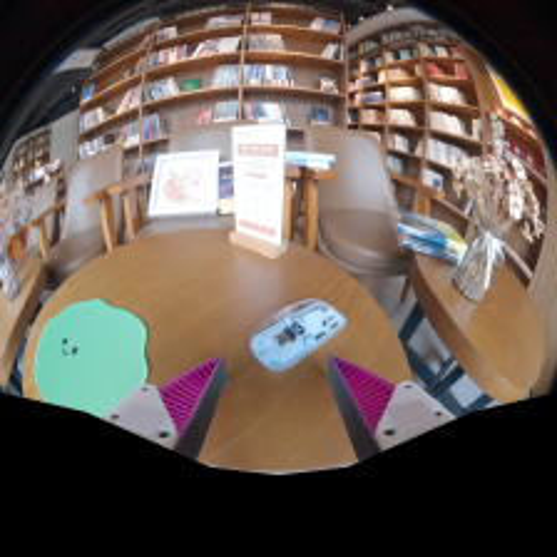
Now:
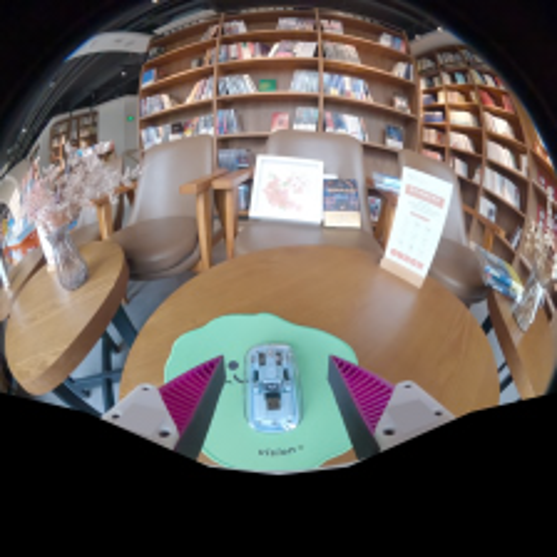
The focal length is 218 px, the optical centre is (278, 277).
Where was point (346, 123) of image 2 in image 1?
[266, 111]
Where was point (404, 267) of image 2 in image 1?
[255, 237]
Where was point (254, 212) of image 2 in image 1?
[154, 211]
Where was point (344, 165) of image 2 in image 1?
hidden
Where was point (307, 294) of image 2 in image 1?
[136, 279]
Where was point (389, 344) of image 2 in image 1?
[191, 324]
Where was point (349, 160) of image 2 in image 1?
hidden
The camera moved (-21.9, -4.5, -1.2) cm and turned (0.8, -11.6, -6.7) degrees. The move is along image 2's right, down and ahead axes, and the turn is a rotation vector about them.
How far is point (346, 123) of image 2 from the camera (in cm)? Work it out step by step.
Same point in image 1: (266, 111)
Lens distortion: too large to triangulate
Estimated depth ≈ 137.7 cm
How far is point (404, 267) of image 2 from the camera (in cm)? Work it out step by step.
Same point in image 1: (255, 237)
Lens distortion: too large to triangulate
Estimated depth ≈ 40.5 cm
